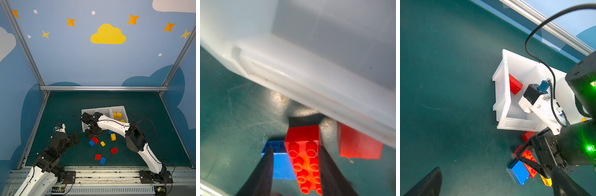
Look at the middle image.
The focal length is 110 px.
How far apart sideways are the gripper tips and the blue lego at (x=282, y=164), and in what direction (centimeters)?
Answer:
left: 1.0 centimeters
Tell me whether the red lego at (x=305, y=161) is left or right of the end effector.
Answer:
right
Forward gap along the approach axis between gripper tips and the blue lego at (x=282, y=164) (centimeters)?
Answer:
approx. 0.7 centimeters
